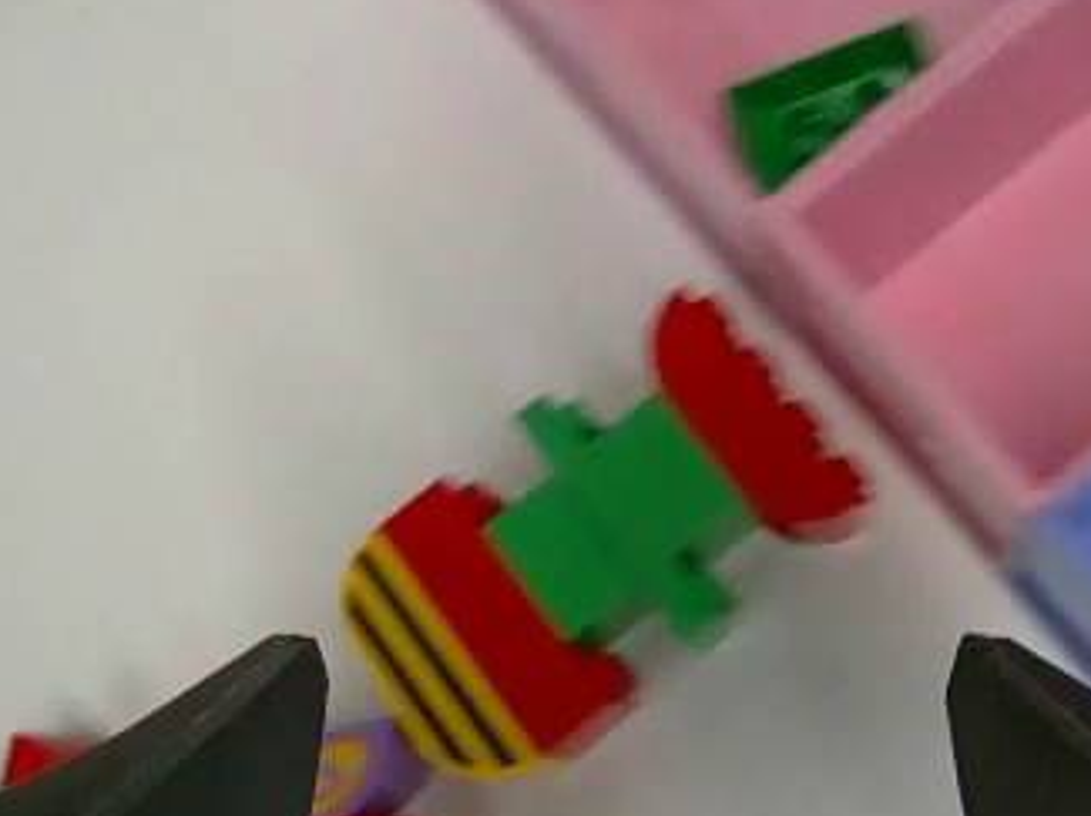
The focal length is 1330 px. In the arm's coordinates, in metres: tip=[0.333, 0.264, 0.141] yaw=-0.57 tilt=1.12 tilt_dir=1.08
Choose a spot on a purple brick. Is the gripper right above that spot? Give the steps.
Purple brick: pixel (377, 774)
Where the gripper would land: (764, 749)
Offset right in the picture: about -0.080 m
Offset up in the picture: about -0.005 m
Picture right, in the arm's axes = (cos(yaw), sin(yaw)) = (cos(-0.57), sin(-0.57)) = (0.842, -0.540)
Picture up, in the arm's axes = (-sin(yaw), cos(yaw)) = (0.540, 0.842)
Move = offset right * picture right + offset up * picture up = -0.080 * (0.842, -0.540) + (-0.005) * (0.540, 0.842) = (-0.070, 0.039) m
Goal = tip + move = (0.333, 0.264) + (-0.070, 0.039) = (0.263, 0.303) m
Length of the move = sqrt((-0.070)^2 + 0.039^2) = 0.080 m
Lined up (within 0.02 m)? 0.080 >= 0.02, so no
